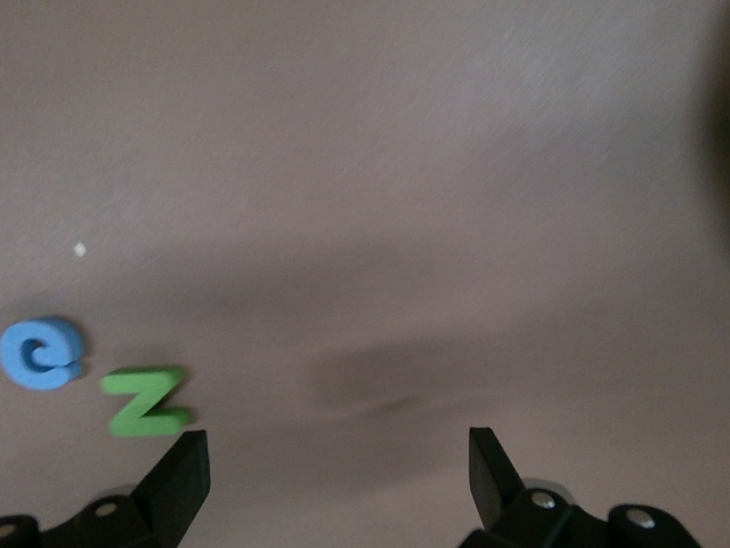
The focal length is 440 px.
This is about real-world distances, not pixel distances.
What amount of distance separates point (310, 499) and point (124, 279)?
13.1 centimetres

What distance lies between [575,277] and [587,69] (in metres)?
0.082

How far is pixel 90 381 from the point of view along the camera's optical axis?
7.81 inches

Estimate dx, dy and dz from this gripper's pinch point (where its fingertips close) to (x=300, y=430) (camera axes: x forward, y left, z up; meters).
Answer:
(0.036, 0.020, -0.011)

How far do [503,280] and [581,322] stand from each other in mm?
39

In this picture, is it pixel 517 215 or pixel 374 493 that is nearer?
pixel 517 215

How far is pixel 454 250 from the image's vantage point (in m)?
0.183

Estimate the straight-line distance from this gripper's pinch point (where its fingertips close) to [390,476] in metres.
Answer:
0.055

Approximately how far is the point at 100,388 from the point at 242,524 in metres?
0.092

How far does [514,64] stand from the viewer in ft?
0.553

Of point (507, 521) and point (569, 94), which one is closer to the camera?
point (507, 521)

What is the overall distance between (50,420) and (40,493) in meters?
0.039

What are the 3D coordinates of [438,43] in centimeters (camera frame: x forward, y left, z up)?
(16.8, -2.7, 8.9)

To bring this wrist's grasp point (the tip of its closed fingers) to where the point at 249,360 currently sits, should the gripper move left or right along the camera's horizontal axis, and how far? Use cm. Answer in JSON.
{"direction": "left", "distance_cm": 4.1}

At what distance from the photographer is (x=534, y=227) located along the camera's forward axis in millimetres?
180

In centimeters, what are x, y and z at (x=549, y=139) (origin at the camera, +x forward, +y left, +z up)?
(17.3, -7.2, 5.4)

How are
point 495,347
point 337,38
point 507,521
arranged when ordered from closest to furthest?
1. point 507,521
2. point 337,38
3. point 495,347

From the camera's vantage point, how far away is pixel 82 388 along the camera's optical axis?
0.199 metres

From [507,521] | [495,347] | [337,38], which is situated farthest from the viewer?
[495,347]

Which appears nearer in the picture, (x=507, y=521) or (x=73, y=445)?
(x=507, y=521)

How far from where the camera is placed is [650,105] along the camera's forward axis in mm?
170

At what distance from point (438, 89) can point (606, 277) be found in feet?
0.339

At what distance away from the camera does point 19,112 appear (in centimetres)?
17.7

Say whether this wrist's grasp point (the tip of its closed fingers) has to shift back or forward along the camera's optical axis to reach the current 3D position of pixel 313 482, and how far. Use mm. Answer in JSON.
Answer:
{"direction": "forward", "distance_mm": 41}

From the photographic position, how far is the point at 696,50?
0.165 meters

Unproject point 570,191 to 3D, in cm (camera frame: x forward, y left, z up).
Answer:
(17.7, -8.2, 3.4)

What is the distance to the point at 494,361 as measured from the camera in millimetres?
191
